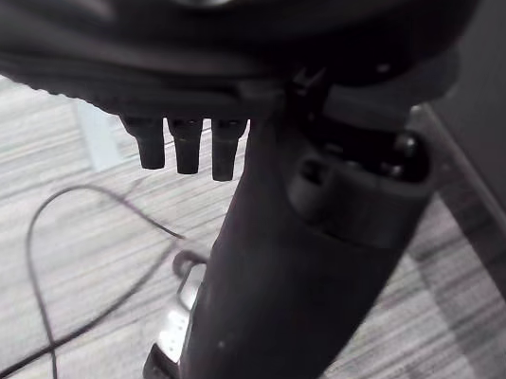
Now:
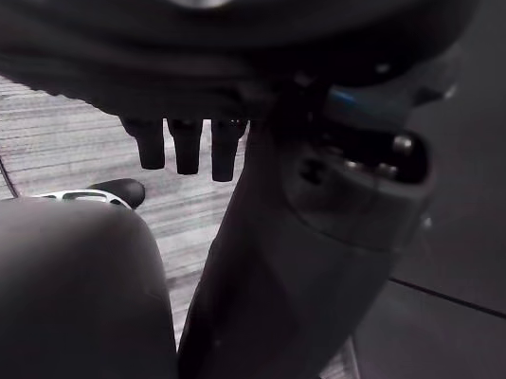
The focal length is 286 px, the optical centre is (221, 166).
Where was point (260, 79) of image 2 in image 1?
on the gripper
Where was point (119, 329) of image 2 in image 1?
out of view
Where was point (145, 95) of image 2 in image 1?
on the gripper
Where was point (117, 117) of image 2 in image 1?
moved
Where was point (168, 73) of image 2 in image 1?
on the gripper
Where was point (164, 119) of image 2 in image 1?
on the gripper
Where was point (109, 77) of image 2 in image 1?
on the gripper
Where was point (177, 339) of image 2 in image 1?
out of view
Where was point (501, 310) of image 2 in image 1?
out of view
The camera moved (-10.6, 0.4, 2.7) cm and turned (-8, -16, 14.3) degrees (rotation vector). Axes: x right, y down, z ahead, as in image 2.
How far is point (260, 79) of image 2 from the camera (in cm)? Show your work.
Same point in image 1: it moves with the camera, so can't triangulate
Depth by eye ≈ 5.0 cm
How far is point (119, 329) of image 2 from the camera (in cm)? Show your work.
Same point in image 1: out of view, so can't triangulate
Depth by eye ≈ 6.0 cm
